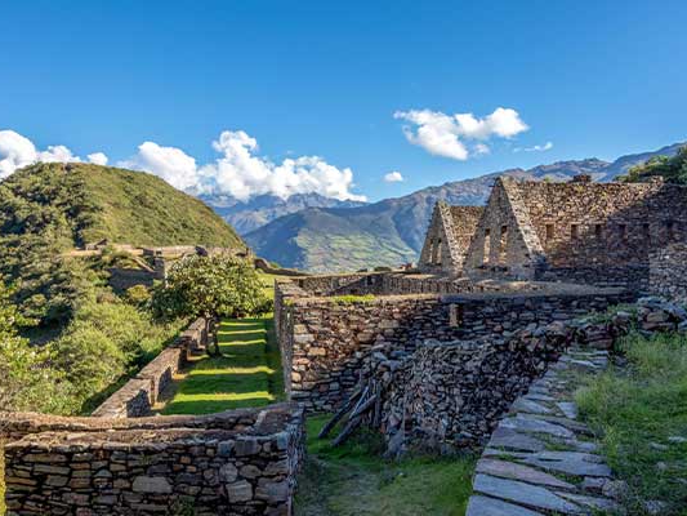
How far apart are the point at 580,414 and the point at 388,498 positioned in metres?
2.47

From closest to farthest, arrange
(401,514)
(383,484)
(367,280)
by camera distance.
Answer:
(401,514), (383,484), (367,280)

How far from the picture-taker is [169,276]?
20.1 meters

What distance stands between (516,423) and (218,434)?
3.44 meters

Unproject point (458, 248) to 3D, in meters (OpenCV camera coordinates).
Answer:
(4.60, -0.38, 19.84)

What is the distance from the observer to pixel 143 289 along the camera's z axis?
41912 millimetres

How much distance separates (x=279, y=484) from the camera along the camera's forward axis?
5403mm

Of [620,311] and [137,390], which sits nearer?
[620,311]

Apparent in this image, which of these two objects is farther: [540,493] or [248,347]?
[248,347]

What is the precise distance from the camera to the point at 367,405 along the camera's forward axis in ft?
28.2

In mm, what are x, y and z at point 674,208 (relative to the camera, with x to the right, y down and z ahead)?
(10907, -1630, 16152)

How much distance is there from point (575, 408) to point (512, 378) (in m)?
1.99

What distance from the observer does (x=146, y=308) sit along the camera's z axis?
27150 mm

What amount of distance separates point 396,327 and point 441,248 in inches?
443

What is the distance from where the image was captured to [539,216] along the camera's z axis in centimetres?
1589

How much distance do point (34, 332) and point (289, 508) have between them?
133ft

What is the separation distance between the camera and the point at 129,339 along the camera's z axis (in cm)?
1963

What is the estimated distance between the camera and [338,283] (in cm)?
2365

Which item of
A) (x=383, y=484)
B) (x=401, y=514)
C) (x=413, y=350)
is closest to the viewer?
(x=401, y=514)

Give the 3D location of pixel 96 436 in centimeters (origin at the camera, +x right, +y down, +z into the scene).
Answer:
(-291, 210, 592)

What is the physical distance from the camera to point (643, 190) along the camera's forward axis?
16221 mm

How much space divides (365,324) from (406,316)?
0.86 meters

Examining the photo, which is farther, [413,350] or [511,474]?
[413,350]
